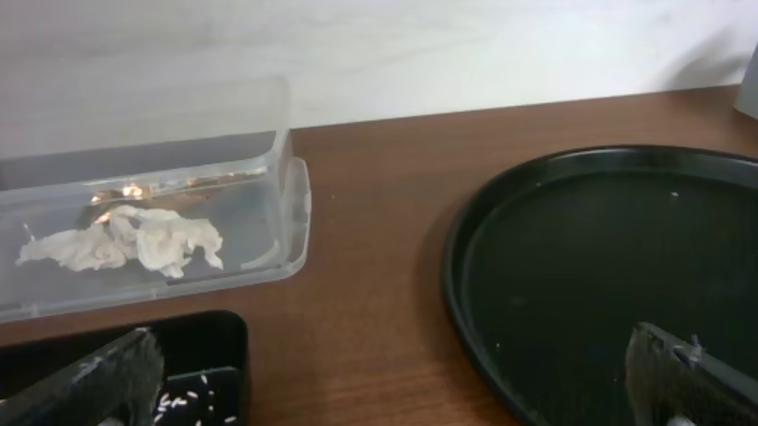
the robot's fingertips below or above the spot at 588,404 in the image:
above
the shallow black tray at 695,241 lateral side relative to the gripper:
right
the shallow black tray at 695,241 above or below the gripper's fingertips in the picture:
above
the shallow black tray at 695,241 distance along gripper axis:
247 mm
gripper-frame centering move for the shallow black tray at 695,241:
right by 236 mm / down by 136 mm
